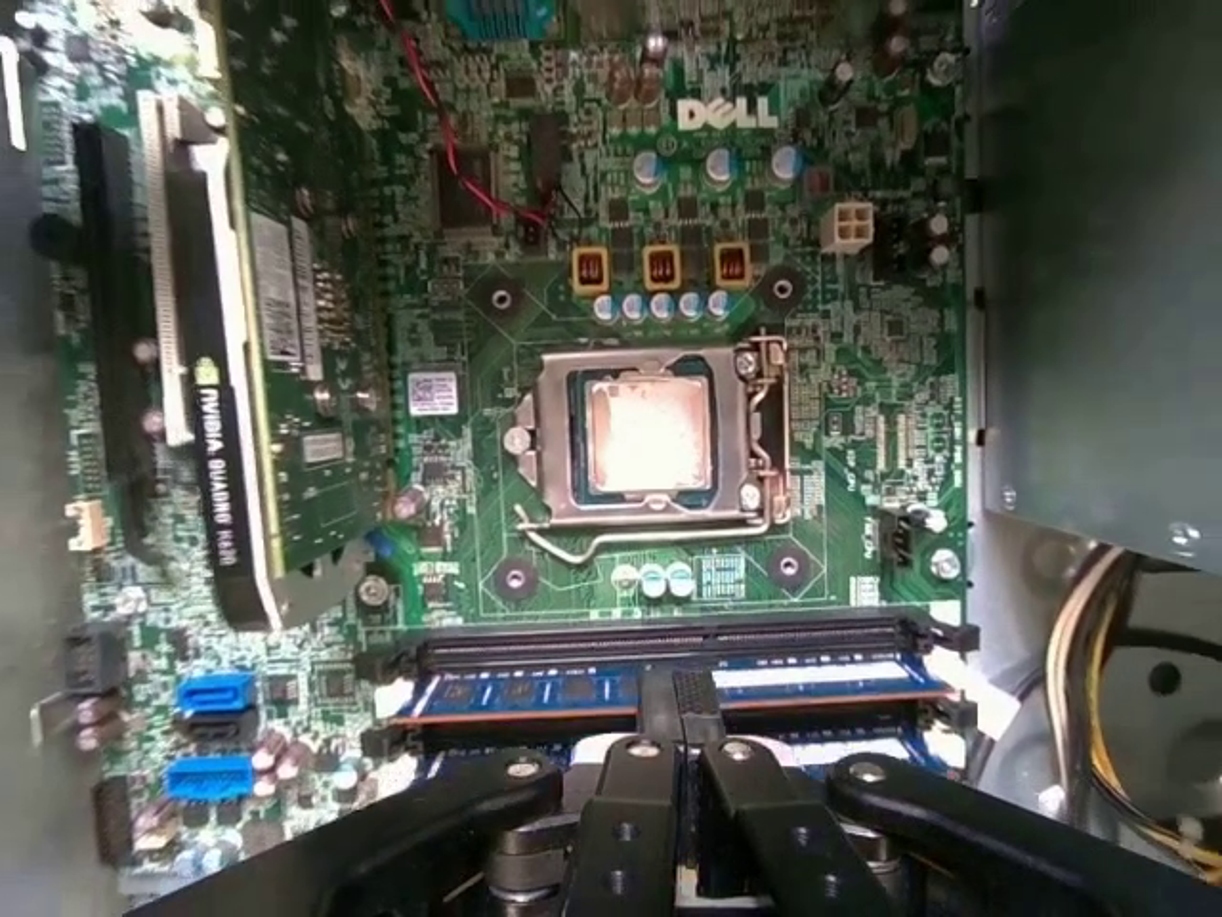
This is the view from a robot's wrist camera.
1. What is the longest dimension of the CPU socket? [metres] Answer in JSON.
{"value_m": 0.073}
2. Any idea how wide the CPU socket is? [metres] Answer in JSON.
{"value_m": 0.051}
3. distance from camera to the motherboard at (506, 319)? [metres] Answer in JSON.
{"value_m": 0.201}
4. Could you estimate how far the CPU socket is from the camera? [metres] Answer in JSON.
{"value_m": 0.200}
